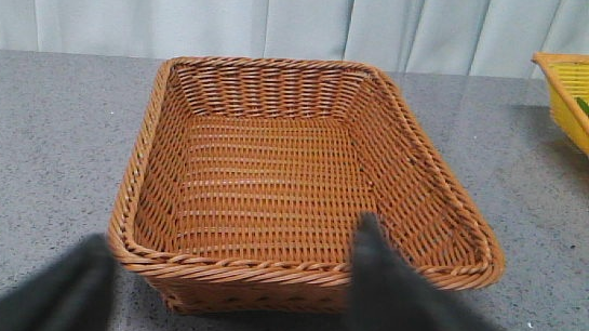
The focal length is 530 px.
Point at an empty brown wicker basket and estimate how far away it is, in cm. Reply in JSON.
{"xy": [158, 142], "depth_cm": 44.1}
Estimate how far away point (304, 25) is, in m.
0.738
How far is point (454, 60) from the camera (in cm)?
78.4
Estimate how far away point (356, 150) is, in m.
0.534
